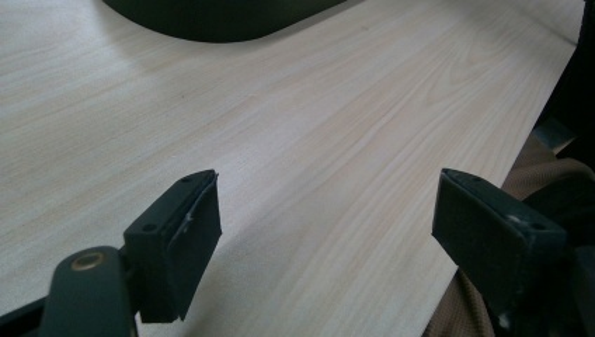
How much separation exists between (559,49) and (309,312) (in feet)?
1.280

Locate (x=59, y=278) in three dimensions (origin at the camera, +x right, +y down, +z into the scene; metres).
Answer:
(-0.044, 0.020, 0.056)

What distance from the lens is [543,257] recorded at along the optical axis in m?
0.064

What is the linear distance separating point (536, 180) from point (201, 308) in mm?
327

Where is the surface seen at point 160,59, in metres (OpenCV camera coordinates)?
(-0.079, -0.063, 0.174)

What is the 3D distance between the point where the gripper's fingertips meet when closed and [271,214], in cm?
4.2

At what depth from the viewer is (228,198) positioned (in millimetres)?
145

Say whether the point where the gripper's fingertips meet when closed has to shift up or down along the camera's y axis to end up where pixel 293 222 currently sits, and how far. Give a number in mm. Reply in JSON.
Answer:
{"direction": "down", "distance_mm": 19}

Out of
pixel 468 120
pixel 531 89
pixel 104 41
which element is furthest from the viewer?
pixel 531 89

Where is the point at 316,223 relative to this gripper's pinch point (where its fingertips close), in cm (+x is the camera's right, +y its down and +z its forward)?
(0.0, 2.0, 3.7)

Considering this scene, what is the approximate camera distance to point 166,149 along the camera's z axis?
14.9 cm

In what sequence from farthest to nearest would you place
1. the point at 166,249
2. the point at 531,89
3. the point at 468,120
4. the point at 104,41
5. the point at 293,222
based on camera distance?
the point at 531,89 > the point at 468,120 > the point at 104,41 > the point at 293,222 > the point at 166,249

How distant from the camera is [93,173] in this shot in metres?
0.133

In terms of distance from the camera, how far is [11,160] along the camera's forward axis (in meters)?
0.127

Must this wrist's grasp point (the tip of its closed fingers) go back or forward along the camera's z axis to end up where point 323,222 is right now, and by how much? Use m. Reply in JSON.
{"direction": "forward", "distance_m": 0.038}

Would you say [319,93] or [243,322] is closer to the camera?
[243,322]

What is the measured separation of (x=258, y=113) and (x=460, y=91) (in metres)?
0.166

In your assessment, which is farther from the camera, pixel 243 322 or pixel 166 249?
pixel 243 322

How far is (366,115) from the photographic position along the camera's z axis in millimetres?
197

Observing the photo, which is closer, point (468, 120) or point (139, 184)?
point (139, 184)

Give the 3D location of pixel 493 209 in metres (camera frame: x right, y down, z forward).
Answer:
(0.047, 0.010, 0.073)

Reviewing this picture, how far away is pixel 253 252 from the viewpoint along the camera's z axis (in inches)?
5.34

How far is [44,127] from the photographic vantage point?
137mm

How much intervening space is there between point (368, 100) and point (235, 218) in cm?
12.1

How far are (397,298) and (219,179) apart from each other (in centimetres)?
10.2

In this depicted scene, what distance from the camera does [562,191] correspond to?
11.03 inches

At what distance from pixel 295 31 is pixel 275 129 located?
9.1 cm
